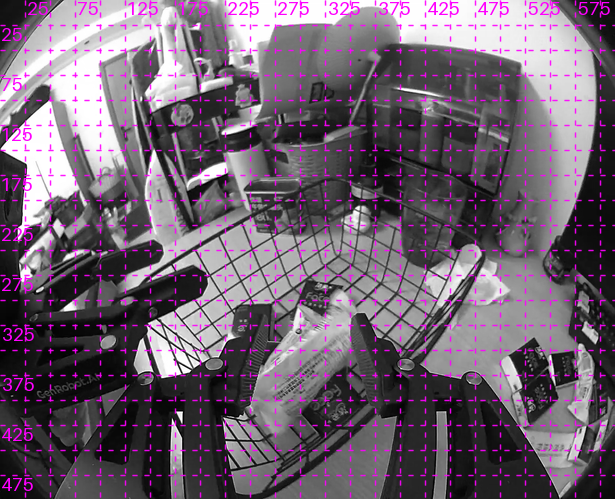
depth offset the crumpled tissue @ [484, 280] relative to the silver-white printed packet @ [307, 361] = 8cm.
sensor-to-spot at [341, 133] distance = 36cm.
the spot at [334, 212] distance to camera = 43cm.
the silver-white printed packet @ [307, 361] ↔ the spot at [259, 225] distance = 29cm.
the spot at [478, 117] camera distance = 20cm.
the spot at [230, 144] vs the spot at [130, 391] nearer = The spot at [130, 391].
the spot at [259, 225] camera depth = 41cm.
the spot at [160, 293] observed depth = 10cm.
